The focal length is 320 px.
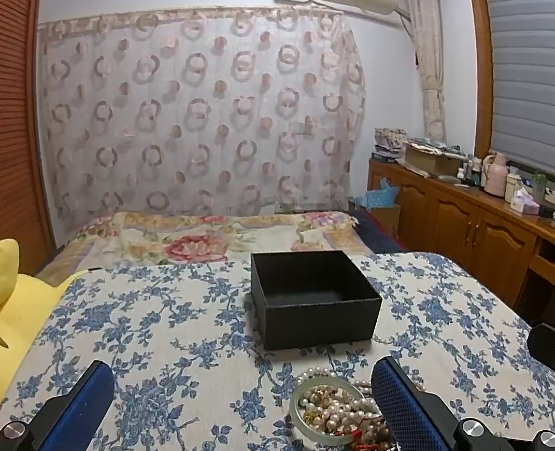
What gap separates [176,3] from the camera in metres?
1.730

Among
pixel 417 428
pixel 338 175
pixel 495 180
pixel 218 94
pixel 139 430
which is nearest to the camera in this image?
pixel 417 428

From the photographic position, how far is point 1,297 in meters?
0.426

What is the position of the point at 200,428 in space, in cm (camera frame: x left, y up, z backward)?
(6.0, -16.6, -21.7)

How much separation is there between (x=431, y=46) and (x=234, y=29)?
1410 millimetres

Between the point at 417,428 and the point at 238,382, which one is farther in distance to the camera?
the point at 238,382

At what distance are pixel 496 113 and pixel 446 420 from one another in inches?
89.92

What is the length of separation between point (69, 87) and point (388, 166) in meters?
2.299

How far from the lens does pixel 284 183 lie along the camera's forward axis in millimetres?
2324

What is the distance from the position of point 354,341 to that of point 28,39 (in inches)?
57.99

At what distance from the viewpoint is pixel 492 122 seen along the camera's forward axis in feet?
5.572

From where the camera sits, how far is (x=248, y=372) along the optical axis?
287 mm

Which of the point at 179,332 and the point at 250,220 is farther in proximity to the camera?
the point at 250,220

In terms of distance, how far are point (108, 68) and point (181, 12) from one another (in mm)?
625

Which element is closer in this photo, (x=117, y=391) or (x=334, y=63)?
(x=117, y=391)

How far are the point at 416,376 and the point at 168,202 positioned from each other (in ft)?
6.923

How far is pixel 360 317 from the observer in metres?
0.325

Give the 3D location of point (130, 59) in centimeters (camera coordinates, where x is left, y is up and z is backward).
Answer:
(93.5, 115.7, -177.8)

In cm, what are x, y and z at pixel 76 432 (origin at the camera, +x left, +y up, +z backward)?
(5.6, -5.7, -6.2)

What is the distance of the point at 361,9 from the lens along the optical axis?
79.07 inches

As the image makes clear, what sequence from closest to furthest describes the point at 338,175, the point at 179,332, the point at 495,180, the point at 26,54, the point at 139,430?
the point at 139,430 < the point at 179,332 < the point at 26,54 < the point at 495,180 < the point at 338,175

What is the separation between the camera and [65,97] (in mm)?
1710

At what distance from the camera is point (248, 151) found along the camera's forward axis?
2.193 metres
